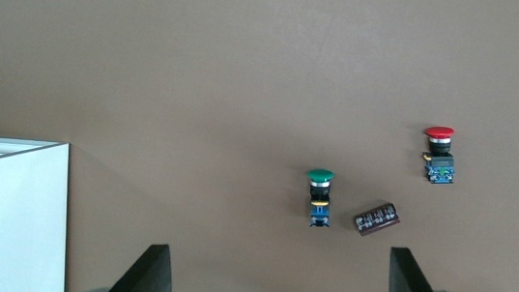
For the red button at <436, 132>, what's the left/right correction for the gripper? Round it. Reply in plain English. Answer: I need to move sideways to line up with the red button at <436, 132>, and the move is 8 inches right.
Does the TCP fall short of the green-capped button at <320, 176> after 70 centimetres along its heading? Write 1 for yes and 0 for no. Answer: 0
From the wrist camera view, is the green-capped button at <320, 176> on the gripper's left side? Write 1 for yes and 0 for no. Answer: 0
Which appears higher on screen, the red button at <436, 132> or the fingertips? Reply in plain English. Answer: In the photo, the red button at <436, 132> appears higher than the fingertips.
